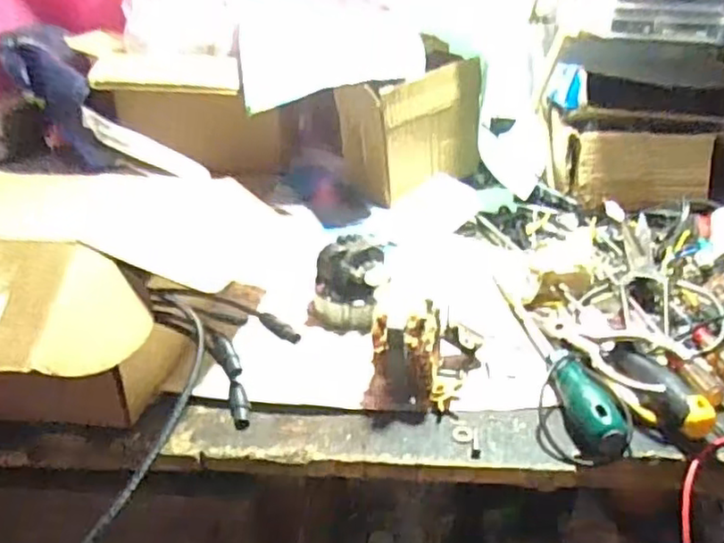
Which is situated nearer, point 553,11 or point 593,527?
point 593,527

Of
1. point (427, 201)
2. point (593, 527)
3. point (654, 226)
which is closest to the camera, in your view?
point (593, 527)

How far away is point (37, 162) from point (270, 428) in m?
0.632

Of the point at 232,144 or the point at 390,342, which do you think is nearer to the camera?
the point at 390,342

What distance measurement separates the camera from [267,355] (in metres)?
0.535

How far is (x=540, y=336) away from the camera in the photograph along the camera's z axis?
0.535 metres

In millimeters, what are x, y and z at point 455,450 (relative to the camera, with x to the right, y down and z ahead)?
(63, 119, 432)

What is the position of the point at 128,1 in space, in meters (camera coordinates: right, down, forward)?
(-0.295, -0.341, 0.842)

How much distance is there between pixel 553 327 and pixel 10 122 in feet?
2.437

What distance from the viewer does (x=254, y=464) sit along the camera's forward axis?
44.1cm

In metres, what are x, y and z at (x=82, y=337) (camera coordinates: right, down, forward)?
(-0.159, 0.038, 0.383)

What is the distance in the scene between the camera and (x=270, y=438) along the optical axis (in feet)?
1.490

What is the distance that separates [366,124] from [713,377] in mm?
418

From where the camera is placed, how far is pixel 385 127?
2.258ft

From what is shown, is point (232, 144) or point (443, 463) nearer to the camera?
point (443, 463)

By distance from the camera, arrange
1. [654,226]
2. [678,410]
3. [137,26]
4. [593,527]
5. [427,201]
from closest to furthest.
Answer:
[678,410]
[593,527]
[654,226]
[427,201]
[137,26]

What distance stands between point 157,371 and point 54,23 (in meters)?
0.676

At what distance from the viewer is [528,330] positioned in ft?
1.781

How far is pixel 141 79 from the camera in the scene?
0.806 m

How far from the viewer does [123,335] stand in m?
0.401

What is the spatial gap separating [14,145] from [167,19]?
0.265 metres

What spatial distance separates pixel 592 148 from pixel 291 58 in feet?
1.167

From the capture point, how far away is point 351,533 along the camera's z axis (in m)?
0.542
